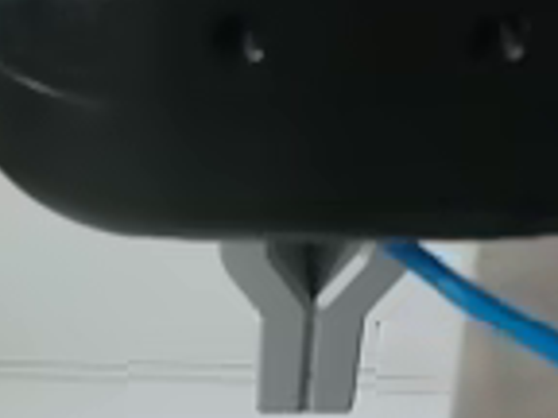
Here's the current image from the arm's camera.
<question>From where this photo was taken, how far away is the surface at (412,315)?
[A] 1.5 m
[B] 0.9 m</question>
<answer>[A]</answer>
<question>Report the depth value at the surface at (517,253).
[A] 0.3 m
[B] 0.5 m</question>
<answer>[B]</answer>
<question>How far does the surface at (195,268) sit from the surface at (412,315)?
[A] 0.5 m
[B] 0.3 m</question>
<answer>[B]</answer>
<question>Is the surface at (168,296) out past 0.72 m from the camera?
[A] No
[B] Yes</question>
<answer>[B]</answer>
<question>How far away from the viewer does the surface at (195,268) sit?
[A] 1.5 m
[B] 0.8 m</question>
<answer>[A]</answer>
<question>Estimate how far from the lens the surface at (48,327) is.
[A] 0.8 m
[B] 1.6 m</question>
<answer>[B]</answer>
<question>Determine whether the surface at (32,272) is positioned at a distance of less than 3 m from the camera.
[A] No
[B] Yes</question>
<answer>[B]</answer>
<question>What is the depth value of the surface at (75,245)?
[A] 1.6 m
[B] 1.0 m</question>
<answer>[A]</answer>
